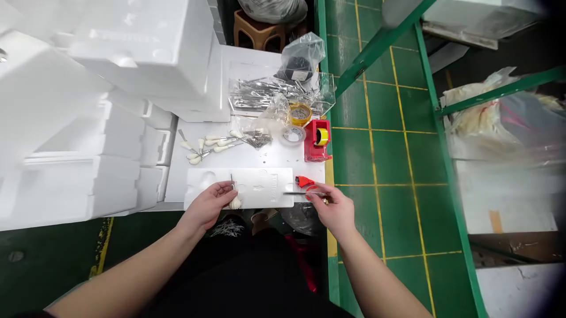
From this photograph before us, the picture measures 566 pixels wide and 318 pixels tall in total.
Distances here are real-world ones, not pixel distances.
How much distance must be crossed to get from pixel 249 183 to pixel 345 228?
11.43 inches

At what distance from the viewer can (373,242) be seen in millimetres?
588

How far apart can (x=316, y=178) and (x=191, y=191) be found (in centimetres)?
45.3

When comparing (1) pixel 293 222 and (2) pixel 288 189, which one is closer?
(2) pixel 288 189

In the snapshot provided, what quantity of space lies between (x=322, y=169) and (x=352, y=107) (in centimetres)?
46.0

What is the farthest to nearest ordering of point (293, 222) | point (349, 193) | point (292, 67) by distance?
point (293, 222), point (349, 193), point (292, 67)

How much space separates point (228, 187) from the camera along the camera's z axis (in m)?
0.361

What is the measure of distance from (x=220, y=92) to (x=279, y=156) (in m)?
0.366

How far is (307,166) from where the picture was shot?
0.579 m

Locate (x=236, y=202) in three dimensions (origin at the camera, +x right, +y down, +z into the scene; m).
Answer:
(-0.110, 0.145, 0.342)

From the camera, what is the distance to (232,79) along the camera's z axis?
1.846 ft

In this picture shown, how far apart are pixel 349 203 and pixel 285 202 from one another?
0.204 metres

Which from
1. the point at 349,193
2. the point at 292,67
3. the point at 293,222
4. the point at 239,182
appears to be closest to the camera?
the point at 239,182

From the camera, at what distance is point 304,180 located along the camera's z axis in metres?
0.503

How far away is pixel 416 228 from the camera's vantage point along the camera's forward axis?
2.133ft

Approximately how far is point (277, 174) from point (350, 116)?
56.1 centimetres

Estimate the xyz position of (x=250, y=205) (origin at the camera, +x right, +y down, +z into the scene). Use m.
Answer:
(-0.093, 0.194, 0.427)

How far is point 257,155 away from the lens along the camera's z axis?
0.562 meters

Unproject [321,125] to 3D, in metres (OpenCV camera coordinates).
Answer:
(0.163, -0.177, 0.541)

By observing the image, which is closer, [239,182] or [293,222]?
[239,182]

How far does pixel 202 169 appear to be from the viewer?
1.408 ft

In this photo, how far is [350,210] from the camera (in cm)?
28.0
